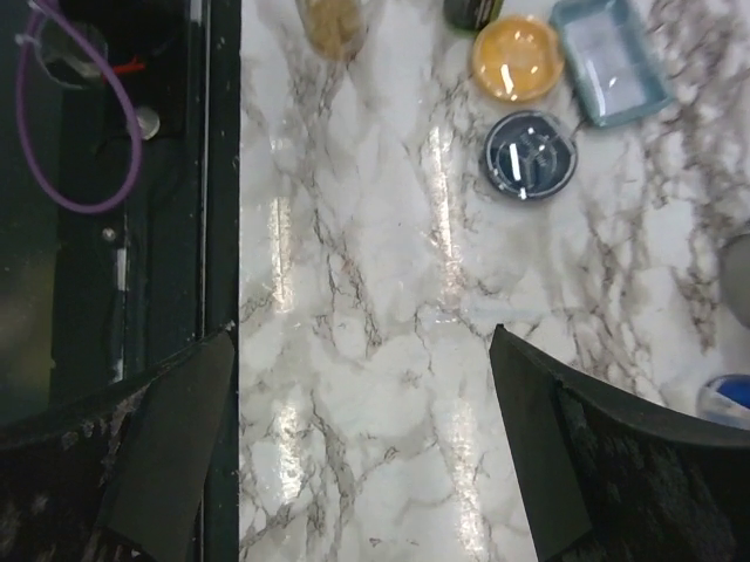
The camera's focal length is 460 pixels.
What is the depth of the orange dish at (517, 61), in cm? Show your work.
Physical span: about 7.4 cm
Edges: (472, 59), (563, 59)
Span in the image = 563 - 472 = 91 px
Distance = focal length * physical span / span in the image = 460 * 7.4 / 91 = 37.4 cm
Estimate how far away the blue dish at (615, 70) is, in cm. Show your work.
Physical span: about 6.5 cm
Edges: (571, 71), (646, 42)
Span in the image = sqrt((646 - 571)^2 + (71 - 42)^2) = 80 px
Distance = focal length * physical span / span in the image = 460 * 6.5 / 80 = 37.4 cm
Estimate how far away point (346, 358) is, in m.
0.38
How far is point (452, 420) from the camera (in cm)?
36.6
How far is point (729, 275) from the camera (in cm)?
35.7
